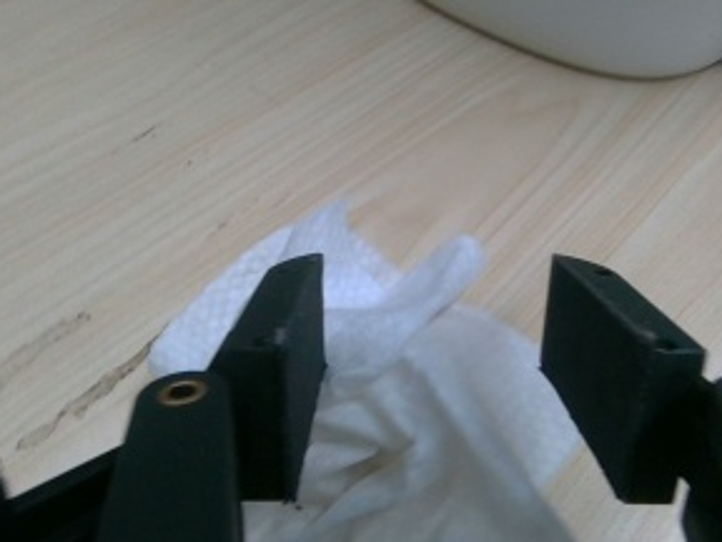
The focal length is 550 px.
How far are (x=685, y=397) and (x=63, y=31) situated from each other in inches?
11.18

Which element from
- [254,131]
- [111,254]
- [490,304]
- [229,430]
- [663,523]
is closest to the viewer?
[229,430]

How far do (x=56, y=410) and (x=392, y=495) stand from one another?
9.1 centimetres

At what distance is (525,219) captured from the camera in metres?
0.171

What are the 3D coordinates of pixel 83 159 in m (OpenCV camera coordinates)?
(-0.100, -0.041, 0.201)

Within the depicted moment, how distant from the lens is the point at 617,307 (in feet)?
0.257

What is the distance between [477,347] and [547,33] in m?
0.132

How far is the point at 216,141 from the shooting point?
7.92 inches

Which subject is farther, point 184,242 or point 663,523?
point 184,242

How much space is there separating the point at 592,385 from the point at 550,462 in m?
0.054

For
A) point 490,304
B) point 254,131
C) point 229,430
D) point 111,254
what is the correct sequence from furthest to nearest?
point 254,131, point 111,254, point 490,304, point 229,430

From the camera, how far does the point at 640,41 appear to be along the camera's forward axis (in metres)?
0.188

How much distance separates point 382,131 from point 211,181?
0.207 ft

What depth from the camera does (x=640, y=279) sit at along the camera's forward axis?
15.6cm

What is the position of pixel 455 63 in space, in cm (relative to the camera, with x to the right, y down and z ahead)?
(3.8, -8.4, 21.8)

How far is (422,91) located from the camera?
0.686 feet

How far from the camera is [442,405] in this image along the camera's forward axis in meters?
0.139

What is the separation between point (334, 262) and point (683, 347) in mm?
107

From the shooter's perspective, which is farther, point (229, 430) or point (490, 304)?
point (490, 304)

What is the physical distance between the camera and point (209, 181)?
0.623ft

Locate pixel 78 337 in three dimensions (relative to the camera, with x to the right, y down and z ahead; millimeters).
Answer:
(-80, 19, 159)

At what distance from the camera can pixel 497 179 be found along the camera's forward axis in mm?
181
